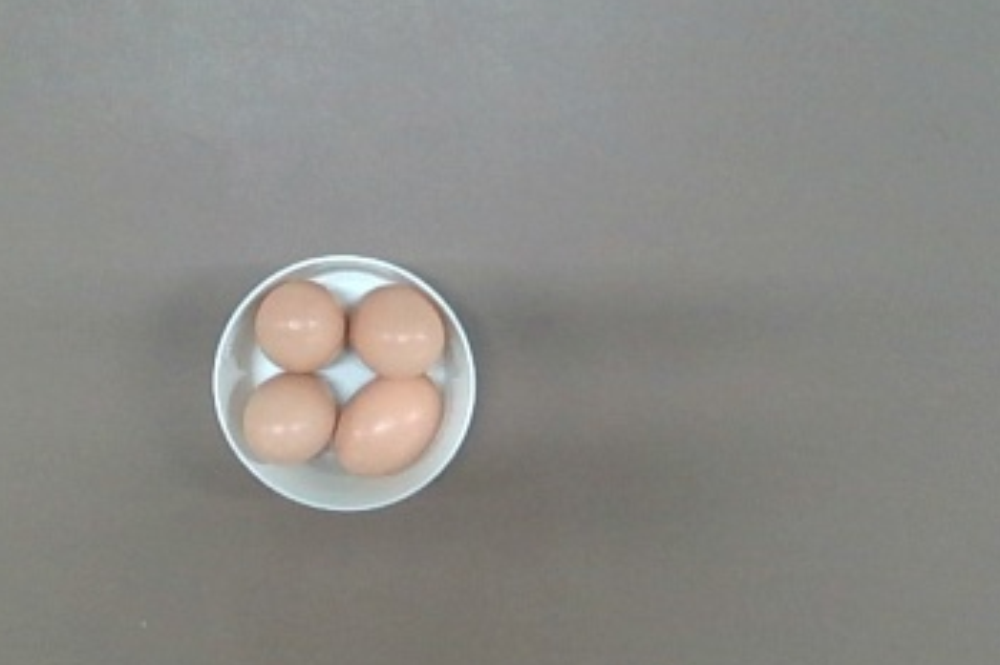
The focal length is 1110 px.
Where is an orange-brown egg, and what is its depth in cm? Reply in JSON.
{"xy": [290, 419], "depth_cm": 49.8}
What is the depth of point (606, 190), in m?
0.535
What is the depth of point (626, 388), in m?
0.550
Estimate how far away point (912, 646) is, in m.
0.569
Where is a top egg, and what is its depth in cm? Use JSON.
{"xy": [296, 319], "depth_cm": 49.3}
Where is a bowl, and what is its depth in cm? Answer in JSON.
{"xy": [322, 485], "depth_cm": 51.6}
